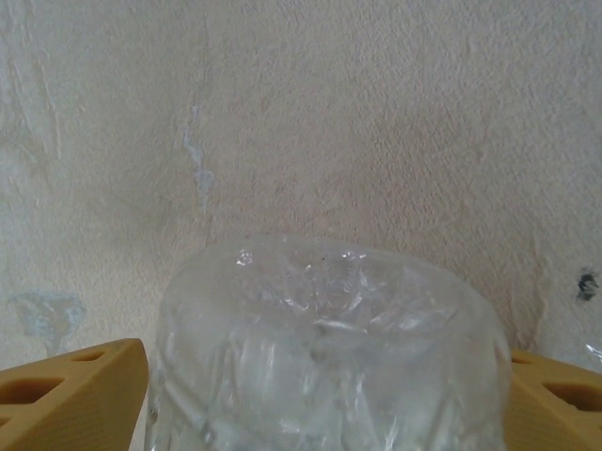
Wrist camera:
> What depth does the camera see the spot at pixel (x=71, y=299) at?
A: 19.9 centimetres B: 12.8 centimetres
B
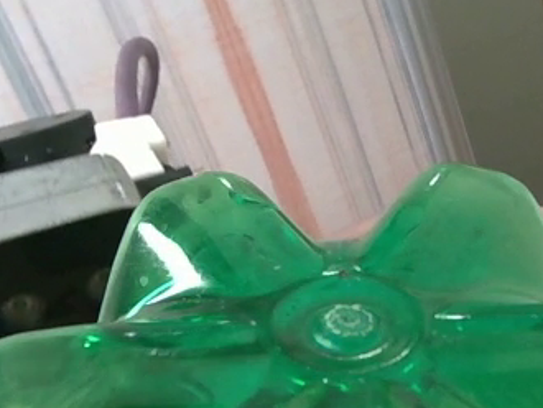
> What depth does the camera see the spot at pixel (x=242, y=37) at?
A: 77.5 centimetres B: 225.0 centimetres C: 383.4 centimetres D: 132.1 centimetres
A
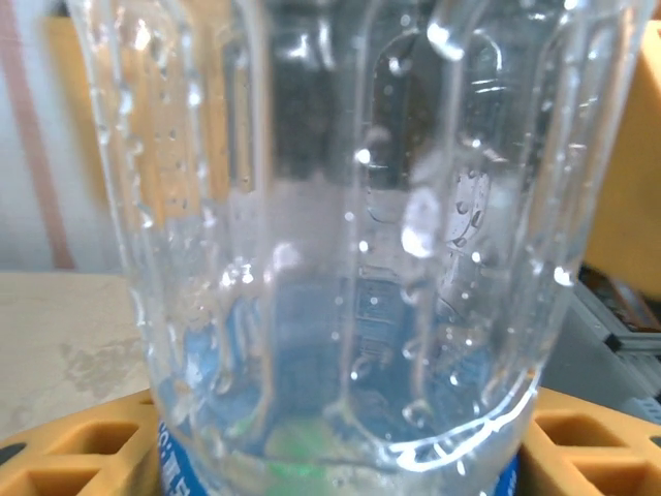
> What depth does the camera see the spot at pixel (x=21, y=341) at?
A: 115.3 centimetres B: 54.5 centimetres
B
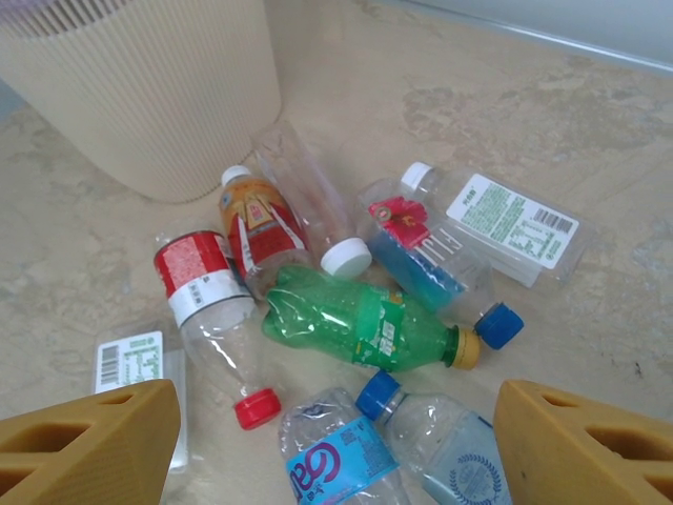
> What depth does the camera see the spot at pixel (x=573, y=327) at?
A: 32.9 centimetres B: 58.5 centimetres
A
